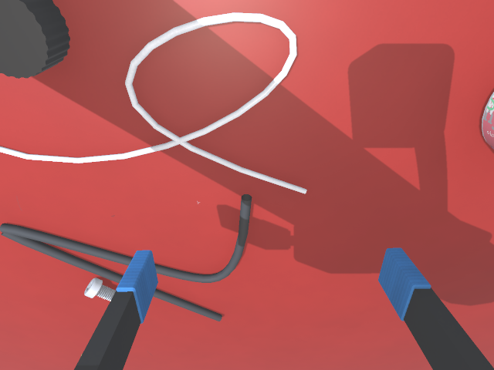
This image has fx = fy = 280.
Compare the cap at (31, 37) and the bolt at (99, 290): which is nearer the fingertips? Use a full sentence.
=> Of the bolt at (99, 290) and the cap at (31, 37), the fingertips are closer to the cap.
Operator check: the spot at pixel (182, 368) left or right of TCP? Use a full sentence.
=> To center on the spot at pixel (182, 368), the arm must translate left.
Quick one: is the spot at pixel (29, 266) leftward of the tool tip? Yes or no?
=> Yes.
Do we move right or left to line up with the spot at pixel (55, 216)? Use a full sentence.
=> To center on the spot at pixel (55, 216), the arm must translate left.
